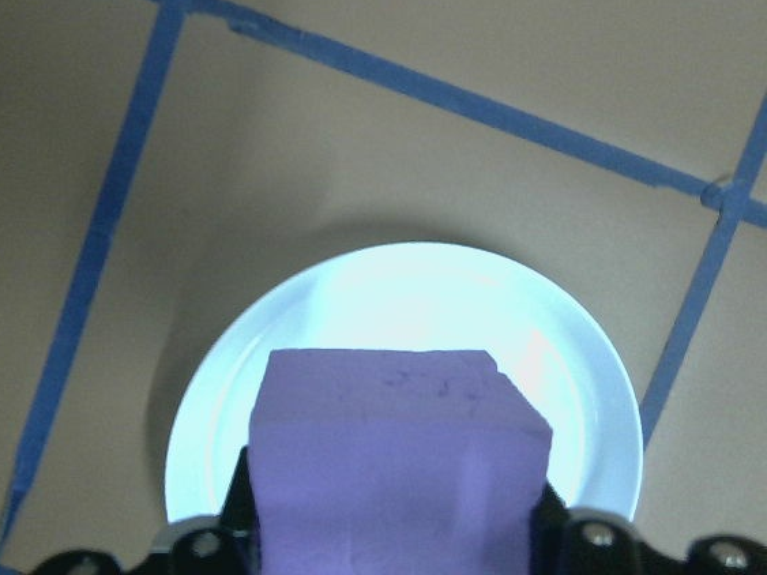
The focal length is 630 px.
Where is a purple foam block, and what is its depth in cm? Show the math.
Pixel: (399, 462)
Edge pixels: (249, 461), (546, 461)
Apparent size = 546 - 249 = 297 px
Real size ~ 5.7 cm
Distance from the camera = focal length * real size / apparent size = 630 * 5.7 / 297 = 12.1 cm
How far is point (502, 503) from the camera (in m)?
0.124
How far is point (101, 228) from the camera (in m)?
0.242
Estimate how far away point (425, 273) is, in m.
0.252
